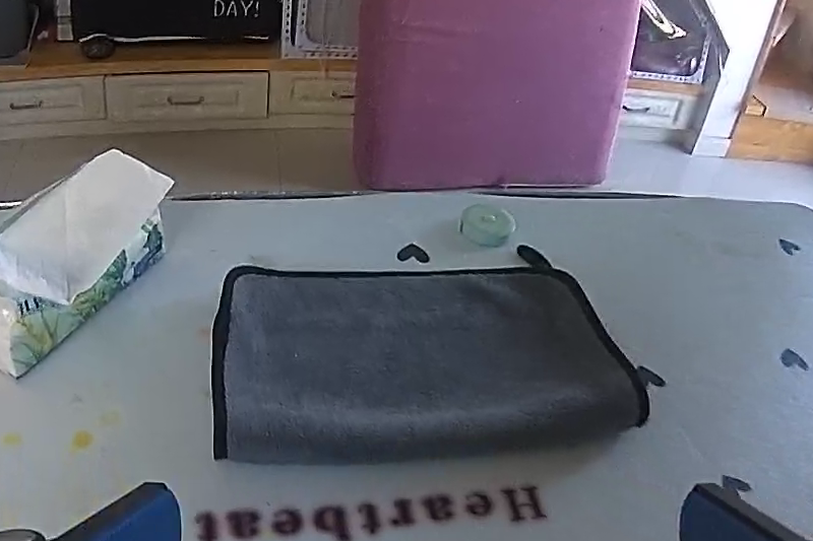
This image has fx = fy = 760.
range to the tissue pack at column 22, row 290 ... 46.2 centimeters.
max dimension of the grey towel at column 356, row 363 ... 29.7 centimeters.
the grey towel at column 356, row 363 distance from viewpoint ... 53.8 centimeters.
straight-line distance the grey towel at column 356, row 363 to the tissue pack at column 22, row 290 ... 24.1 centimeters.
